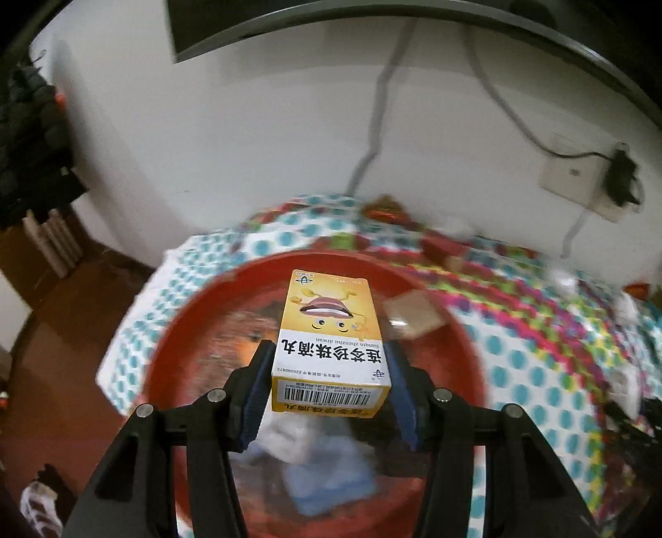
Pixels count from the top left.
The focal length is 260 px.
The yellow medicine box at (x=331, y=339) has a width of 48 mm.
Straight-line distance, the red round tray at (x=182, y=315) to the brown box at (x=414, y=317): 245 mm.
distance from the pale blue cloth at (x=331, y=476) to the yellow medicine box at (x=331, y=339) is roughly 121 mm
